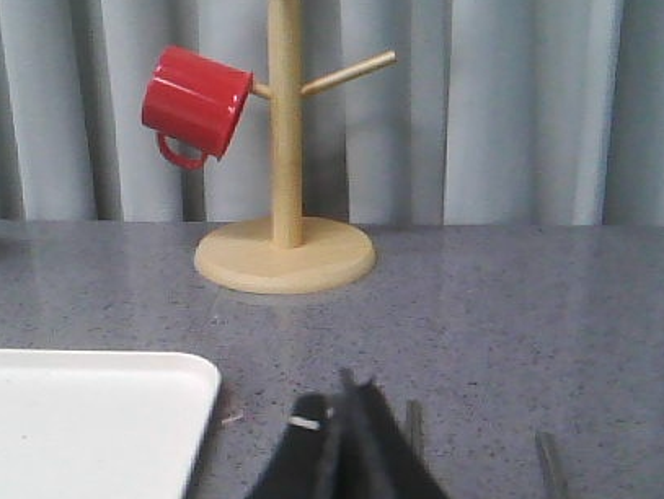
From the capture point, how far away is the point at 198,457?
0.417m

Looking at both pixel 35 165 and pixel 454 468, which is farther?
pixel 35 165

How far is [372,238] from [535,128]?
0.590 feet

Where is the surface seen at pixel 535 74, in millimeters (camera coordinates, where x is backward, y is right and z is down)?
(-712, 181, -155)

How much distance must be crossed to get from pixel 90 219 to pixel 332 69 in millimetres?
280

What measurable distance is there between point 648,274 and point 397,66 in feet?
0.891

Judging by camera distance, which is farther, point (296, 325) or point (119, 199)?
point (119, 199)

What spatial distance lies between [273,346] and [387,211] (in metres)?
0.259

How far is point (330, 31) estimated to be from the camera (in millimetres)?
694

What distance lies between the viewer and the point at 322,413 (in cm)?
10.4

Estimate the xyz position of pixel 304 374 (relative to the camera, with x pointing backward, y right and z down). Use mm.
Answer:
(-495, -17, 77)

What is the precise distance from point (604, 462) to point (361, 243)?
307 millimetres

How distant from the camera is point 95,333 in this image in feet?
1.797

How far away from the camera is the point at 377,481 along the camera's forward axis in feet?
0.285

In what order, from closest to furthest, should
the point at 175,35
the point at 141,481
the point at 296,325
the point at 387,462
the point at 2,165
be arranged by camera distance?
the point at 387,462 < the point at 141,481 < the point at 296,325 < the point at 175,35 < the point at 2,165

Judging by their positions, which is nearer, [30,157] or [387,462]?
[387,462]

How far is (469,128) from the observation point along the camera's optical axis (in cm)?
71.0

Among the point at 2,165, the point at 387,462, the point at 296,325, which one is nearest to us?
the point at 387,462

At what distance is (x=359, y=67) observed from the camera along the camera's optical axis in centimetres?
59.8

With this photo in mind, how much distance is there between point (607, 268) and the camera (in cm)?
65.2

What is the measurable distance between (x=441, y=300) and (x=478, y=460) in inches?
7.72

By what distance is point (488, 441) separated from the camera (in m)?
0.429

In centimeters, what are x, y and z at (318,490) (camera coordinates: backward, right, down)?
(-8.6, -0.1, 2.5)
